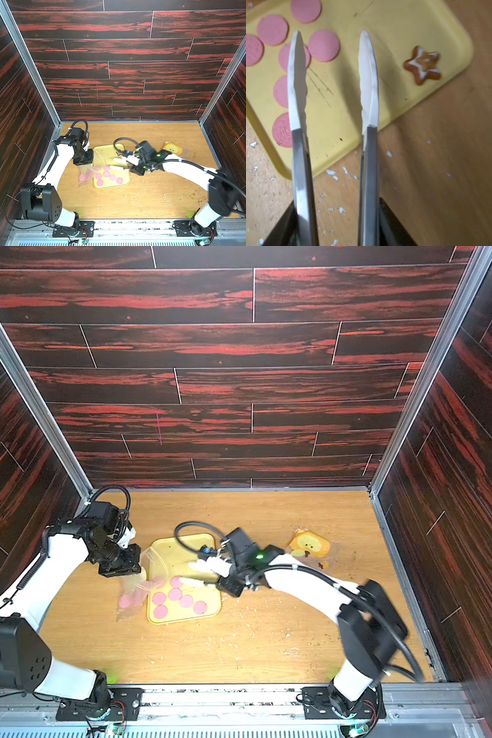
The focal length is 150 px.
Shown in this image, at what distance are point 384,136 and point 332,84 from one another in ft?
0.313

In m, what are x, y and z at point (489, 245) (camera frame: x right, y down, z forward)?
(0.144, 0.143, 0.237)

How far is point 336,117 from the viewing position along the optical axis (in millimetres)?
200

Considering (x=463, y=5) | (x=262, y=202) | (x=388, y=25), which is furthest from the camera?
(x=463, y=5)

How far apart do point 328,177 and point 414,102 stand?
0.146 metres

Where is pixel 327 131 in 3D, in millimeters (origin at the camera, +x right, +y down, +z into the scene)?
(-55, 10, 195)

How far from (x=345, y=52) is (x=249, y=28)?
13.8cm

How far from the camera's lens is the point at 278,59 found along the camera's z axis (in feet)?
0.601

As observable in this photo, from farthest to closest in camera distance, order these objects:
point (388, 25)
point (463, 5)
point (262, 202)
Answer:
point (463, 5) > point (388, 25) > point (262, 202)

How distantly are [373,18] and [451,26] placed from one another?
0.113 metres

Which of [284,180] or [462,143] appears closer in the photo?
[284,180]

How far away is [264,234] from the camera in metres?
0.167

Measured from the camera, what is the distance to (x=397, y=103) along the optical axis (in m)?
0.223

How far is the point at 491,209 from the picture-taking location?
24.2 centimetres

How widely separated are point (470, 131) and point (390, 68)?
5.26 inches

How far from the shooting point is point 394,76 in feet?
0.742

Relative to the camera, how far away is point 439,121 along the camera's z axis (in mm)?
237

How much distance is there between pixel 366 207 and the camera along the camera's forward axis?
0.069m

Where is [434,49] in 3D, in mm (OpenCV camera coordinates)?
(88, -99, 244)

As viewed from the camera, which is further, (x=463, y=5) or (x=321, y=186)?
(x=463, y=5)

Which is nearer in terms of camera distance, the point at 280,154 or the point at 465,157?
the point at 280,154

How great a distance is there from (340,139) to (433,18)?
0.213 metres

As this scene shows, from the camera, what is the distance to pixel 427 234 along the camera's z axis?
0.218 meters
